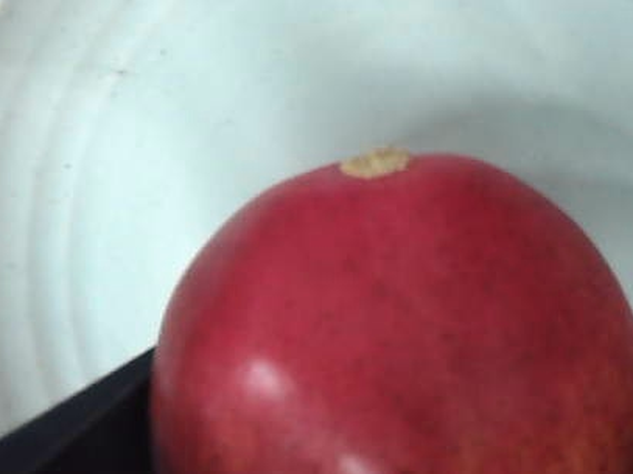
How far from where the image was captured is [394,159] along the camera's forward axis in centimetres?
9.9

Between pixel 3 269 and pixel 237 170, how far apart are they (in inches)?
2.32

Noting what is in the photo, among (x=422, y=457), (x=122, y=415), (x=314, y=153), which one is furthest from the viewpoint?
(x=314, y=153)

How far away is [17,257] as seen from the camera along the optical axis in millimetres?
173

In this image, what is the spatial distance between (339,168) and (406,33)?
54 mm

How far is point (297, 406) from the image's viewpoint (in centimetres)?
8.2

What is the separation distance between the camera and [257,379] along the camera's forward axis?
8.4 centimetres

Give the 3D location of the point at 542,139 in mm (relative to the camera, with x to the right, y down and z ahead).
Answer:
(45, -20, 136)

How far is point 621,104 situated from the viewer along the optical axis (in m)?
0.131

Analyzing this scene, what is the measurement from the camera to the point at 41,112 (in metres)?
0.167

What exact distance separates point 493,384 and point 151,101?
11.0 cm

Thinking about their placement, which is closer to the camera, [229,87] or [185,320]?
[185,320]

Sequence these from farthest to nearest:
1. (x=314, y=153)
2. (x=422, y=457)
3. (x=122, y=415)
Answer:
(x=314, y=153) → (x=122, y=415) → (x=422, y=457)

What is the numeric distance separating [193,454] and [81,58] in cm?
10.6

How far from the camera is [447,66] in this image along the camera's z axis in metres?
0.140

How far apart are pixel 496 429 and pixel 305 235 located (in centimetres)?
3.3

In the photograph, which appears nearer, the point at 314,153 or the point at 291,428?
the point at 291,428

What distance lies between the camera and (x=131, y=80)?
0.162m

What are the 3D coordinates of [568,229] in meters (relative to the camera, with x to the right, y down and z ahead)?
(0.035, -0.001, 0.096)

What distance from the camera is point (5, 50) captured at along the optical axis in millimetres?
158

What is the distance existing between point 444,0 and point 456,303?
80mm

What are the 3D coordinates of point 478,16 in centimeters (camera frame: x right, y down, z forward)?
(3.2, -4.4, 13.7)

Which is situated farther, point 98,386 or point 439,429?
point 98,386
